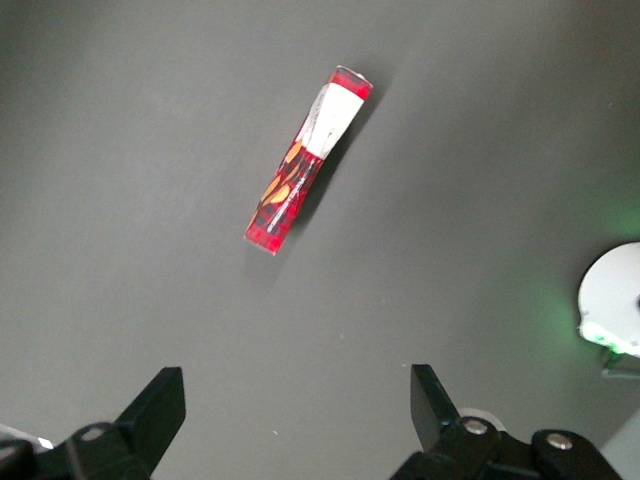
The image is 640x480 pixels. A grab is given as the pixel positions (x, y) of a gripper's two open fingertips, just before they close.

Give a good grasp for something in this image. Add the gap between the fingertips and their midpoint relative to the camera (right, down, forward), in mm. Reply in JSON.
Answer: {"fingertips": [[292, 154], [325, 174]], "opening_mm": 42, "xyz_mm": [-15, -89, 429]}

